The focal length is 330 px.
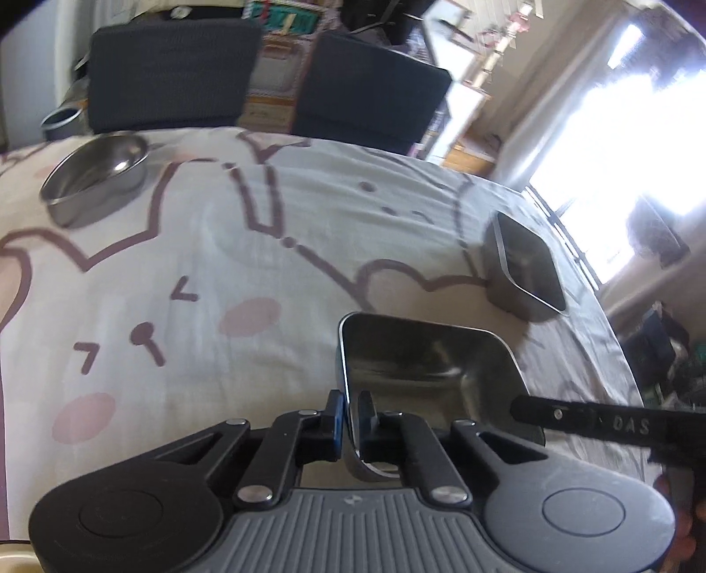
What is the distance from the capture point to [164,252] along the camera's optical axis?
0.768ft

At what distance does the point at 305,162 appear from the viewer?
356 millimetres

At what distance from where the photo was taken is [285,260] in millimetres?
274

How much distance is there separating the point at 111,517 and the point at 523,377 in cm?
34.5

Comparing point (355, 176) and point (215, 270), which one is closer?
point (215, 270)

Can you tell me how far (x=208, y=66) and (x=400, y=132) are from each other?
1.866 feet

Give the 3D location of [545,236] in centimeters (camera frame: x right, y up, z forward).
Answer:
(35.2, 15.5, 51.1)

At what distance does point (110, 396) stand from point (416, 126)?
38.13 inches

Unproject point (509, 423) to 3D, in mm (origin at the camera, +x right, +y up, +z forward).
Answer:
(106, -68, 196)

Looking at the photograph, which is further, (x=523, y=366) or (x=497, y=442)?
(x=523, y=366)

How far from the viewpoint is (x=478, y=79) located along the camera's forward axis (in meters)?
1.64

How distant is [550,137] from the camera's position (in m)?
2.00

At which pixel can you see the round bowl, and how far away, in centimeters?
(97, 176), 22.6 centimeters

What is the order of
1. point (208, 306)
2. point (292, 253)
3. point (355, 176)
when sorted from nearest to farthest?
point (208, 306) < point (292, 253) < point (355, 176)

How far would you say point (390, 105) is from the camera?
75.8cm

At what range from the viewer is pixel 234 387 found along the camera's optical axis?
0.668 feet

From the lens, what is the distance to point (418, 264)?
332 mm

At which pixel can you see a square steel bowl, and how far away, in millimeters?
(424, 366), 227 millimeters

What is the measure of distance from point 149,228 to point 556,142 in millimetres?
2962
